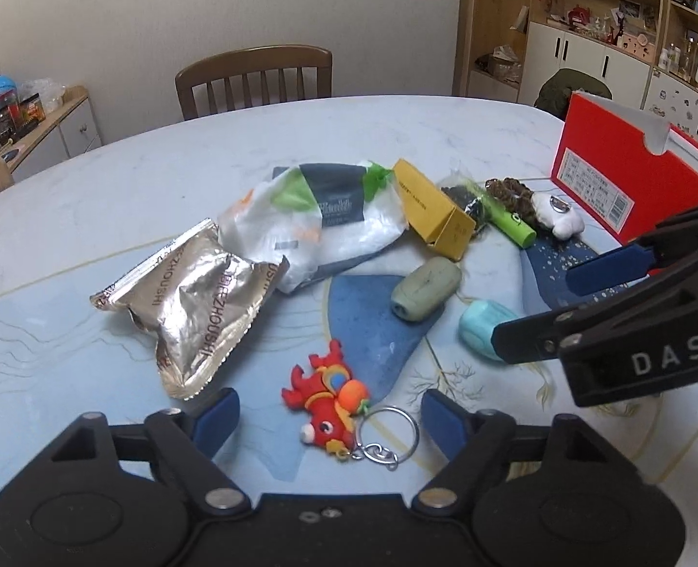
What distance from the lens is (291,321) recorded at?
20.4 cm

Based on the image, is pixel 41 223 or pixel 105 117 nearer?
pixel 41 223

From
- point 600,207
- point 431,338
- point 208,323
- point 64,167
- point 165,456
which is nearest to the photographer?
point 165,456

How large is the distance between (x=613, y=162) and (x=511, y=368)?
0.789 feet

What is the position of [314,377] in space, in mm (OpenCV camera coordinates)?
(-16, 43, 162)

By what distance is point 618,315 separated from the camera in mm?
82

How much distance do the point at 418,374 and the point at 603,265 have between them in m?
0.11

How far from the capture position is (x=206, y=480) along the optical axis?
0.06m

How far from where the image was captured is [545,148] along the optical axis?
16.76 inches

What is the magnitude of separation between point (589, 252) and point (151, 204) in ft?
1.31

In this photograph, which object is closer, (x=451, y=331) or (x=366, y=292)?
(x=451, y=331)

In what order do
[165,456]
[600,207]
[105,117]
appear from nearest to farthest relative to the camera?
[165,456], [600,207], [105,117]

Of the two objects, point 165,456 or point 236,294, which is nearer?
point 165,456

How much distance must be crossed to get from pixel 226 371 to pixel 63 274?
190 mm

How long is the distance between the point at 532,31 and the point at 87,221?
2766 millimetres

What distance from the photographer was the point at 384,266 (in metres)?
0.24

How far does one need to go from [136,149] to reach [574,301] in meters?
0.52

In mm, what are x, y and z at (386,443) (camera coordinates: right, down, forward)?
(18, 73, 153)

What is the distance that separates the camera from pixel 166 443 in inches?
2.92

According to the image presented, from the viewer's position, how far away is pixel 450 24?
1.05 meters

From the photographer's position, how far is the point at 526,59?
6.530 ft

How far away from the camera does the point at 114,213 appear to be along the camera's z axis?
0.29 meters

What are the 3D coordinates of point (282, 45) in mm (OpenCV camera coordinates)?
(-181, -689, 867)
